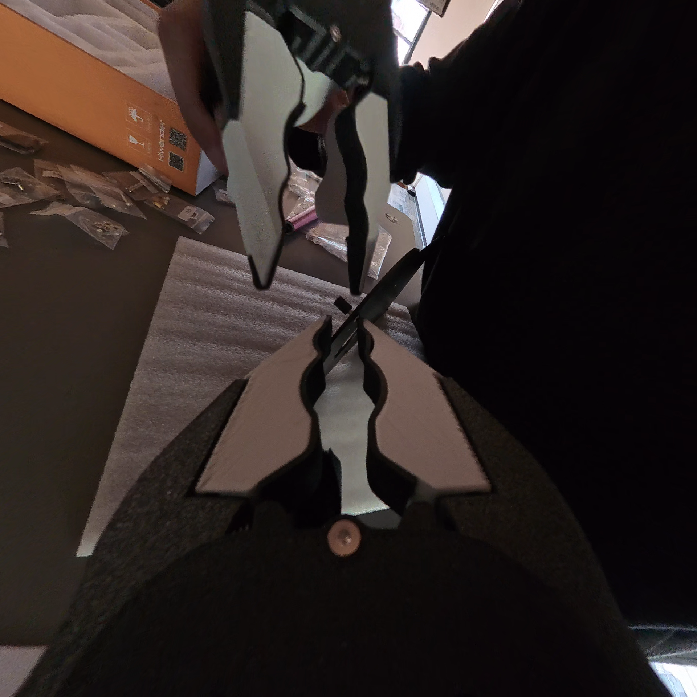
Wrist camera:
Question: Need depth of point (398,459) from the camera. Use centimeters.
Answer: Depth: 7.0cm.

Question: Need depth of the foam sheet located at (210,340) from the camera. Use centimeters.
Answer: Depth: 25.5cm.

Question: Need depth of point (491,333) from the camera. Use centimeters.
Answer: Depth: 27.6cm.

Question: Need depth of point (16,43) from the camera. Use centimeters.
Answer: Depth: 27.1cm.

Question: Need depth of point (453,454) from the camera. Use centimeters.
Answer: Depth: 7.1cm.

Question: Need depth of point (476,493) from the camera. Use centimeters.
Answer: Depth: 6.3cm.

